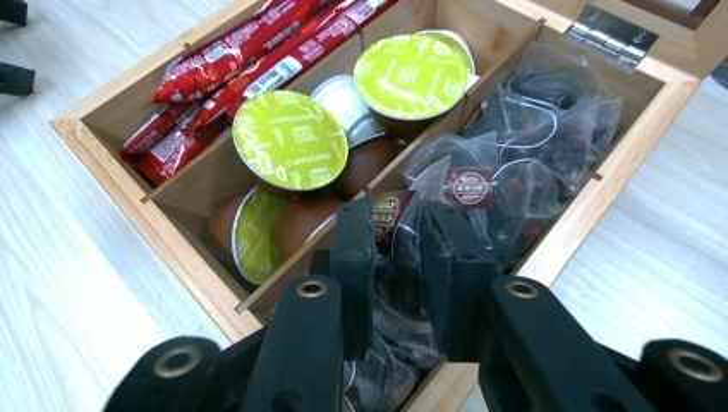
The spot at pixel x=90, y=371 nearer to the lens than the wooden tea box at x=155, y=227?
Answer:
No
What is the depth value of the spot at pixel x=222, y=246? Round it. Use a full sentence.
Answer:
The depth at the spot at pixel x=222, y=246 is 18 cm.
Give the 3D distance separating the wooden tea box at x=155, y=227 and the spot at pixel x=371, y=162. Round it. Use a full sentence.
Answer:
The 3D distance between the wooden tea box at x=155, y=227 and the spot at pixel x=371, y=162 comes to 10 cm.
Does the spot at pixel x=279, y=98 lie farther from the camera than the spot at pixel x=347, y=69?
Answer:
No
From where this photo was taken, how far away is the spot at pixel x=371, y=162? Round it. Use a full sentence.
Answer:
In camera coordinates, the spot at pixel x=371, y=162 has a depth of 19 cm.
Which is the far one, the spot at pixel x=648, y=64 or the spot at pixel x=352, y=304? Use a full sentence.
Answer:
Between the spot at pixel x=648, y=64 and the spot at pixel x=352, y=304, the one lying at greater depth is the spot at pixel x=648, y=64.
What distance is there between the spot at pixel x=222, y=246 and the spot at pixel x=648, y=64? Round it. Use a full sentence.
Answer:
A straight line from the spot at pixel x=222, y=246 to the spot at pixel x=648, y=64 would be 23 cm long.
